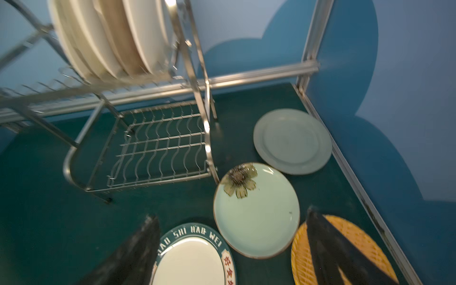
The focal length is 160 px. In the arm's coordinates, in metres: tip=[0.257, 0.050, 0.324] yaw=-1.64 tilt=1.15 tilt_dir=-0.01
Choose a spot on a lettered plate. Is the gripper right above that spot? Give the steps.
Lettered plate: pixel (193, 257)
Where the gripper would land: (246, 261)
Error right in the image ≈ -0.114 m
Error up in the image ≈ 0.005 m
Image right, in the arm's axes = (cos(yaw), sin(yaw)) = (cos(-1.64), sin(-1.64)) = (-0.069, -0.998)
Image up, in the arm's axes = (-sin(yaw), cos(yaw)) = (0.998, -0.069)
Move = error right · image right + error up · image up = -0.114 · (-0.069, -0.998) + 0.005 · (0.998, -0.069) = (0.013, 0.113) m
Goal = tip + move = (0.257, 0.050) + (0.013, 0.113) = (0.270, 0.163) m
Length of the move = √(0.013² + 0.113²) = 0.114 m
Lined up (within 0.02 m)? 0.114 ≥ 0.02, so no
